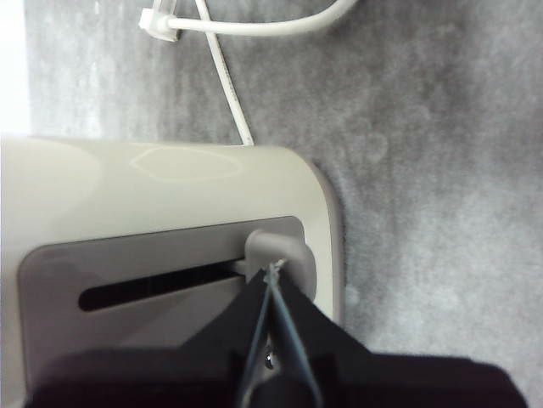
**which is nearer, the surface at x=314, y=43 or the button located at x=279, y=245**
the button located at x=279, y=245

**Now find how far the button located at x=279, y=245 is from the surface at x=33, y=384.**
8.7 centimetres

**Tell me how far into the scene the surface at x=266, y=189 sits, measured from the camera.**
17.0 centimetres

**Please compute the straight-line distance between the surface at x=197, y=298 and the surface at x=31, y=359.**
5.2 centimetres

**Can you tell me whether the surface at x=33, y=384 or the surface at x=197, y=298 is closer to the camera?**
the surface at x=33, y=384

